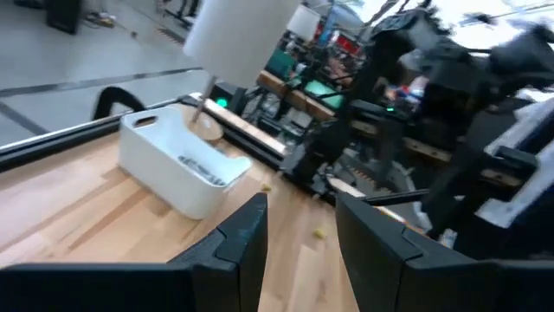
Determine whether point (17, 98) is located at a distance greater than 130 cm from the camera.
Yes
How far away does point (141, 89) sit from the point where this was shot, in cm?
268.0 cm
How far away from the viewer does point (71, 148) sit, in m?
0.437 m
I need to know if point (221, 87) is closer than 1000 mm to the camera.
No
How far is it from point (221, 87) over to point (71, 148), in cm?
190.4 cm
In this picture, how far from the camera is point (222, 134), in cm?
71.8 cm
